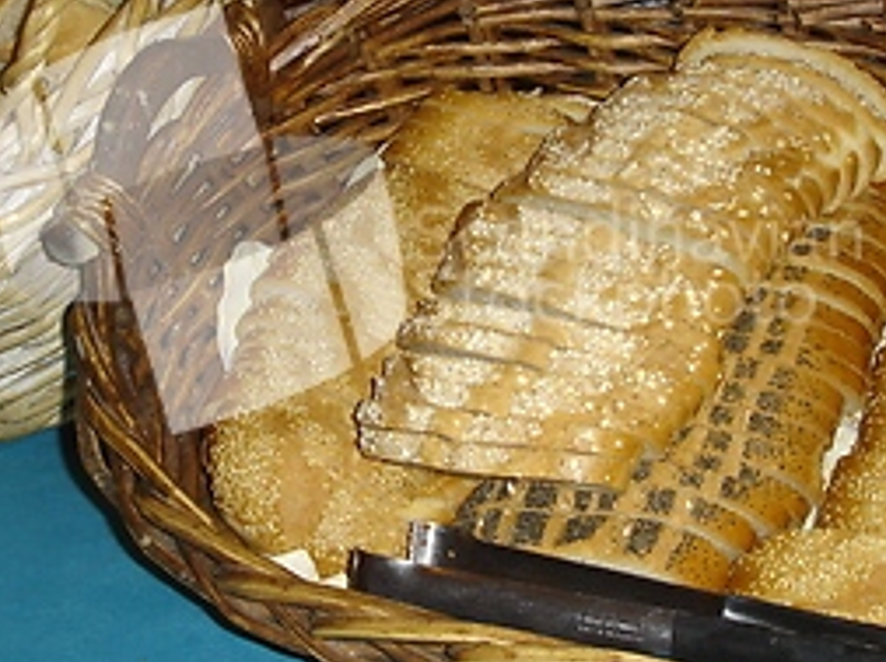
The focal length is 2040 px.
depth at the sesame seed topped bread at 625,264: 31 inches
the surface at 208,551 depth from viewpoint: 26 inches
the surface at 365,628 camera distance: 25 inches
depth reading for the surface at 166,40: 32 inches
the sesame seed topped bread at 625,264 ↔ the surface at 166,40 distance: 8 inches
